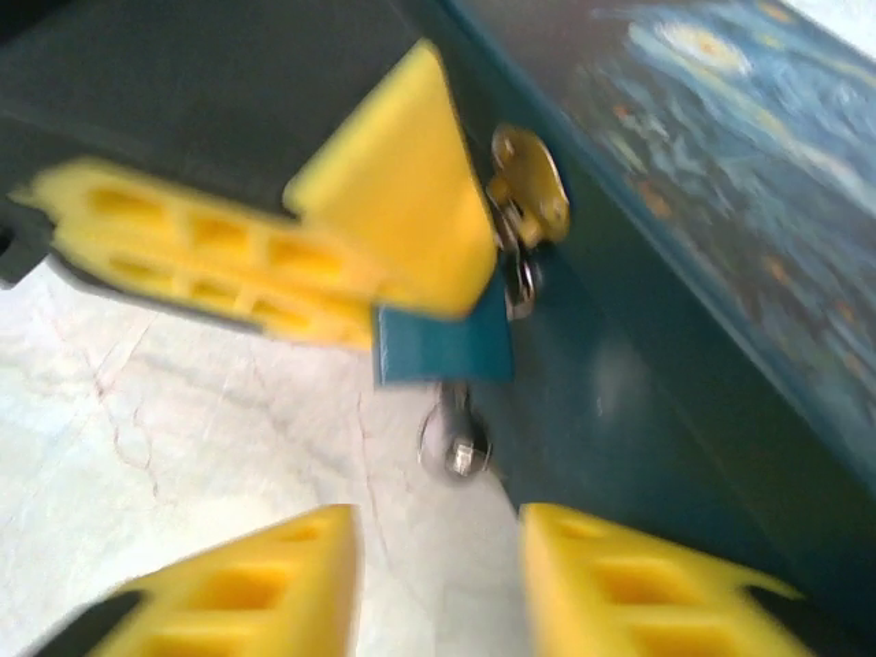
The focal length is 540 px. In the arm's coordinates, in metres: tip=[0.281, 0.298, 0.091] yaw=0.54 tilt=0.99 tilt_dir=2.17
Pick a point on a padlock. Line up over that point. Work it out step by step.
Padlock: at (445, 342)
Spot straight below the gripper: (464, 579)
Offset right in the image: about 0.003 m
Offset up in the image: about 0.027 m
Image right, in the arm's axes = (cos(yaw), sin(yaw)) = (cos(0.54), sin(0.54)) = (0.858, 0.514)
Image up, in the arm's axes = (-sin(yaw), cos(yaw)) = (-0.514, 0.858)
Move = offset right * image right + offset up * image up = 0.003 * (0.858, 0.514) + 0.027 * (-0.514, 0.858) = (-0.011, 0.025) m
New position = tip + move = (0.281, 0.298) + (-0.011, 0.025) = (0.270, 0.323) m
Distance to move = sqrt((-0.011)^2 + 0.025^2) = 0.027 m
Lined up before moving (within 0.02 m)? 0.027 >= 0.02, so no
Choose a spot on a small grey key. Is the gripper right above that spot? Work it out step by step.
Small grey key: at (461, 441)
Spot straight below the gripper: (464, 579)
Offset right in the image: about 0.005 m
Offset up in the image: about 0.014 m
Image right, in the arm's axes = (cos(yaw), sin(yaw)) = (cos(0.54), sin(0.54)) = (0.858, 0.514)
Image up, in the arm's axes = (-sin(yaw), cos(yaw)) = (-0.514, 0.858)
Move = offset right * image right + offset up * image up = 0.005 * (0.858, 0.514) + 0.014 * (-0.514, 0.858) = (-0.003, 0.015) m
New position = tip + move = (0.281, 0.298) + (-0.003, 0.015) = (0.278, 0.313) m
Distance to move = sqrt((-0.003)^2 + 0.015^2) = 0.015 m
Lined up (within 0.02 m)? 0.015 < 0.02, so yes
